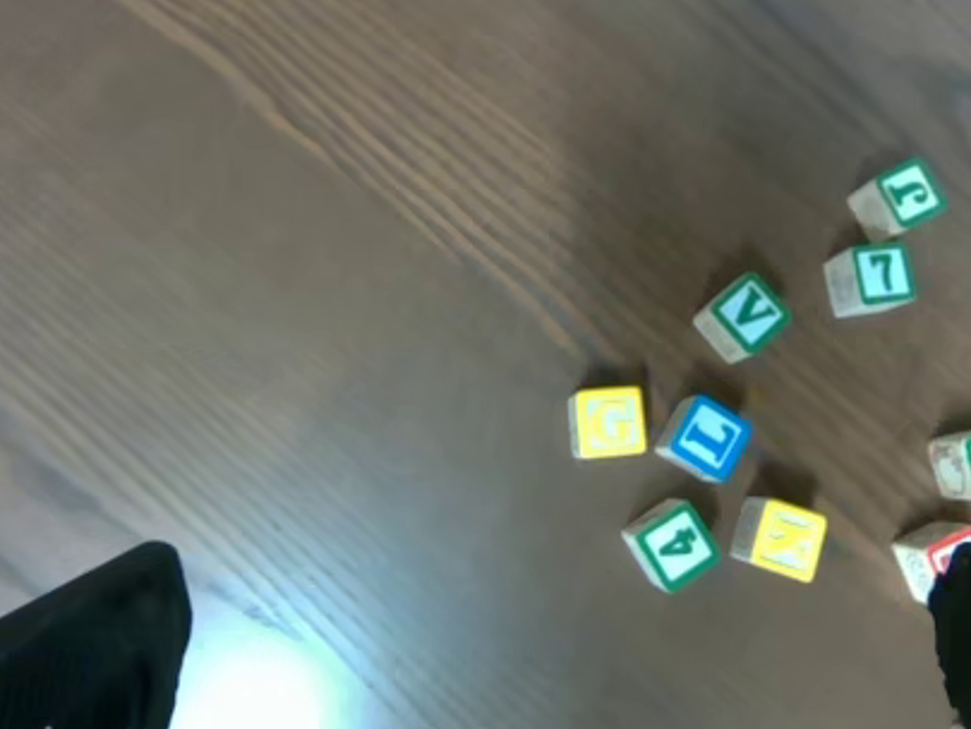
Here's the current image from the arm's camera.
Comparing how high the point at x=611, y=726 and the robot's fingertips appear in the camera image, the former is lower.
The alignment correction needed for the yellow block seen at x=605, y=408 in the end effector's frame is 2 cm to the right and 12 cm down.
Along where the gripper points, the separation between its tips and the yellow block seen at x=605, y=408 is 23 cm.
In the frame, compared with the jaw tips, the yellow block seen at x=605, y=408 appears higher.
